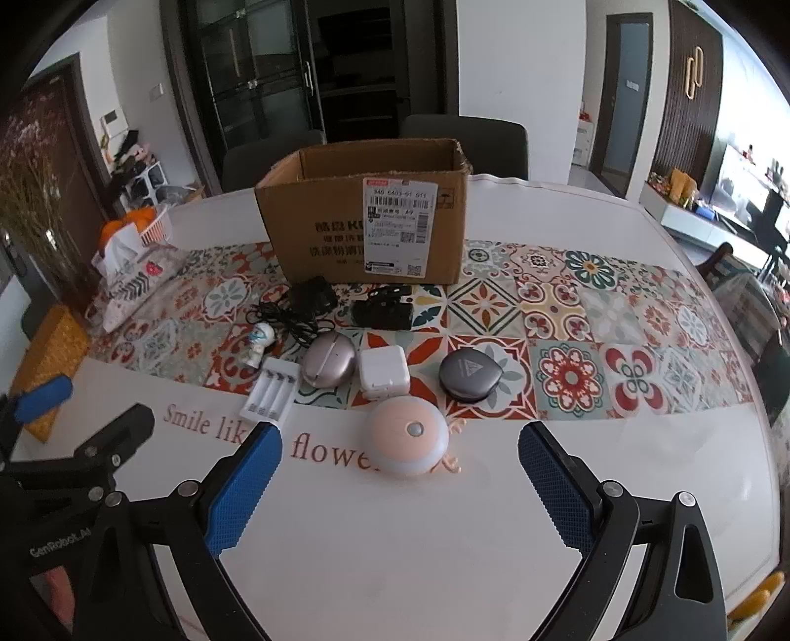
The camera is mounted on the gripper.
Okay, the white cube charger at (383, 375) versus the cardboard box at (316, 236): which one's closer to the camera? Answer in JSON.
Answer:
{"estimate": "white cube charger"}
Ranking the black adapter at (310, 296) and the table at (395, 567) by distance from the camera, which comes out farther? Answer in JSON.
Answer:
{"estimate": "black adapter"}
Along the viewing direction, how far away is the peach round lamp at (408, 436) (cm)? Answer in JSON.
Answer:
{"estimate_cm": 23.1}
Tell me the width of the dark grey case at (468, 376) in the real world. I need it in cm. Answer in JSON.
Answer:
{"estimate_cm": 5.6}
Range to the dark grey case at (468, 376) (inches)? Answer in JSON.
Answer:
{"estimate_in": 10.6}
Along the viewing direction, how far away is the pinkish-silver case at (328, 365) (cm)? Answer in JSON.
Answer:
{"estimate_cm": 28.6}
